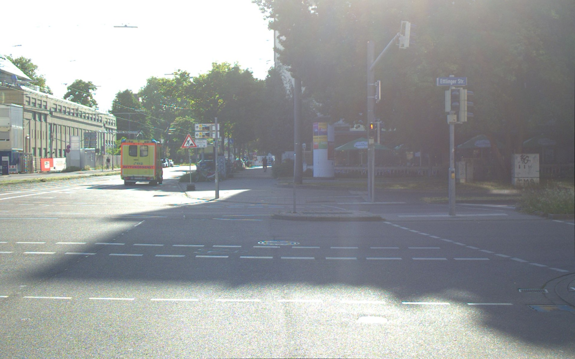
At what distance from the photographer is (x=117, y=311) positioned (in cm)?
1053

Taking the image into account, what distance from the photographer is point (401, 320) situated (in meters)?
10.4

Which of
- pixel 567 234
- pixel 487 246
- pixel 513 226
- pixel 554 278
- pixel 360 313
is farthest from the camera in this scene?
pixel 513 226

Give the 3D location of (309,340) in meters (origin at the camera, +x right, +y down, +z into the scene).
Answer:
(0.21, 1.45, 9.08)

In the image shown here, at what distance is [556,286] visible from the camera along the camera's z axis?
43.6 feet

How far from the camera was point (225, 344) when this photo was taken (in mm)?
8800

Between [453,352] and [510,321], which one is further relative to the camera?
[510,321]

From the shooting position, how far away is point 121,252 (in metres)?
17.0

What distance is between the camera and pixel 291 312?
10.7 m

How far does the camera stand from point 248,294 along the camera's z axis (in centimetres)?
1208

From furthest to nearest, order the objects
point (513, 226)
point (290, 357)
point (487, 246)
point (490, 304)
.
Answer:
point (513, 226) > point (487, 246) > point (490, 304) > point (290, 357)

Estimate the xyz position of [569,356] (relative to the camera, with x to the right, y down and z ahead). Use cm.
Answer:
(238, 150, 859)

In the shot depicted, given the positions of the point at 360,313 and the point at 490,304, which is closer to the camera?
the point at 360,313

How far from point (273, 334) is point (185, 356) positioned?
1.24 meters

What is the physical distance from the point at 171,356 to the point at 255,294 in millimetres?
3816

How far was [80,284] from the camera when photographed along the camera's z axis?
12889mm

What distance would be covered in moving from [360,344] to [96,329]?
243 cm

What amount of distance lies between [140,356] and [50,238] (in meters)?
11.5

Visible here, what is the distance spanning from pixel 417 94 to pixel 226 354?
36.7 meters

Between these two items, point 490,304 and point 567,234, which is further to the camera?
point 567,234

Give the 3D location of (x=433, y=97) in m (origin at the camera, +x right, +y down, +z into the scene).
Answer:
(6.40, -3.36, 44.48)

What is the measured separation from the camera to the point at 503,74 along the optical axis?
4359 cm

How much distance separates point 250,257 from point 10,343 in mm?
7936
